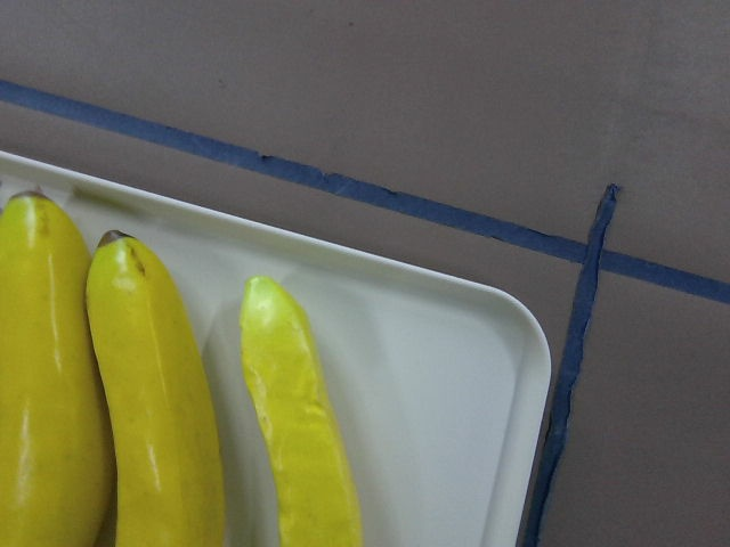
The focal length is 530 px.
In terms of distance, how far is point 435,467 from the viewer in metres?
0.233

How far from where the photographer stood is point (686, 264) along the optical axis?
25.2 centimetres

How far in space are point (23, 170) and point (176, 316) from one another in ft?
0.351

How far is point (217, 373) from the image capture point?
0.237 meters

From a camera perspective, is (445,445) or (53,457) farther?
(445,445)

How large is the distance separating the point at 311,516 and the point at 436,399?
0.240 ft

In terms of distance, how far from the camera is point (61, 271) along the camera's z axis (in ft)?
0.694

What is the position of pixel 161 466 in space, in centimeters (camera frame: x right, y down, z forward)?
(-7.5, 7.0, 19.4)

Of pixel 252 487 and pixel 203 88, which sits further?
pixel 203 88

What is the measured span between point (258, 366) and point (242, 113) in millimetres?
125

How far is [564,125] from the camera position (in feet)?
0.854

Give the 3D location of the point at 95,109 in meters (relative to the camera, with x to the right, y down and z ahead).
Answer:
(-0.130, -0.080, 0.254)

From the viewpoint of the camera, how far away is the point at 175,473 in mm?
195

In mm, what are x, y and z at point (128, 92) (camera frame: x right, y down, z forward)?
(-114, -89, 256)

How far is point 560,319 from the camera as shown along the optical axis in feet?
0.809

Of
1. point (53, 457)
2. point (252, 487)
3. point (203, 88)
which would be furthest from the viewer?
point (203, 88)

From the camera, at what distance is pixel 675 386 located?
0.244m

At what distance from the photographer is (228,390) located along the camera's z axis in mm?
236

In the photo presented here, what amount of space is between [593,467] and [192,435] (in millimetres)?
174

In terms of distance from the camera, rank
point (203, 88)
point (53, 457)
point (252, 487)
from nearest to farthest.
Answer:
point (53, 457) < point (252, 487) < point (203, 88)

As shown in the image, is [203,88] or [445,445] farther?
[203,88]

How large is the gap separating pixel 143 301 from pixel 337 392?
0.090 meters

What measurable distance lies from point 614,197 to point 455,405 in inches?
4.96
